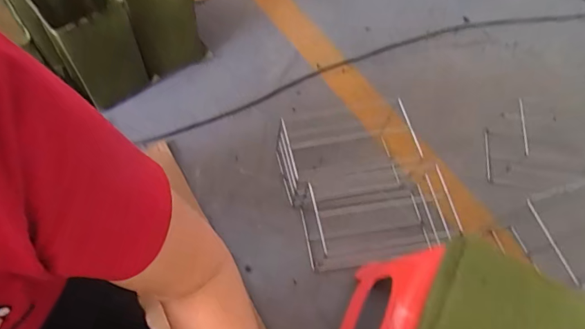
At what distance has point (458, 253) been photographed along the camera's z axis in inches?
20.53

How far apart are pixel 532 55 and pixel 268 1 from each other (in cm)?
76.1

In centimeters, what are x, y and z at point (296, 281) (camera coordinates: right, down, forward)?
(0.8, 22.6, 81.1)

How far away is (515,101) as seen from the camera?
0.935 metres

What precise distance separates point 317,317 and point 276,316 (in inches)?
2.99

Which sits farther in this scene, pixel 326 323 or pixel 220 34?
pixel 220 34

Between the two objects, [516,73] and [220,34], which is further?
[220,34]

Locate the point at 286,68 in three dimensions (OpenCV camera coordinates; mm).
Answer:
(-16, -240, 1054)

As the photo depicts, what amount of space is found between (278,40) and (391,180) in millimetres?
462

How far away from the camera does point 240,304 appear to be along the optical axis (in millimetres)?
366

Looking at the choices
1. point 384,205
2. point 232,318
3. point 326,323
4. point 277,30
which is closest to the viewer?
point 232,318

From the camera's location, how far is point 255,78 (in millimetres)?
1063

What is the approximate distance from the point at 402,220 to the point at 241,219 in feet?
1.092

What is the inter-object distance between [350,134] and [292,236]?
0.790 ft

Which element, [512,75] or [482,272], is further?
[512,75]

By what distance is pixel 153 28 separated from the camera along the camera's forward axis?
853 millimetres

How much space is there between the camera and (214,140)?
930 millimetres

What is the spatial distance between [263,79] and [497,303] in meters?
0.751

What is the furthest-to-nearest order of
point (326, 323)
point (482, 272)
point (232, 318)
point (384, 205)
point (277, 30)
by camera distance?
point (277, 30) > point (384, 205) > point (326, 323) > point (482, 272) > point (232, 318)

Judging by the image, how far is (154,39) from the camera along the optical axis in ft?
2.875

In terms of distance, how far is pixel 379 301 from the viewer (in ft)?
2.456

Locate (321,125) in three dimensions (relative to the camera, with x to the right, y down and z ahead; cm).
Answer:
(5.8, -8.0, 86.4)

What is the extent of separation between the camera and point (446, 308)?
48.1 centimetres
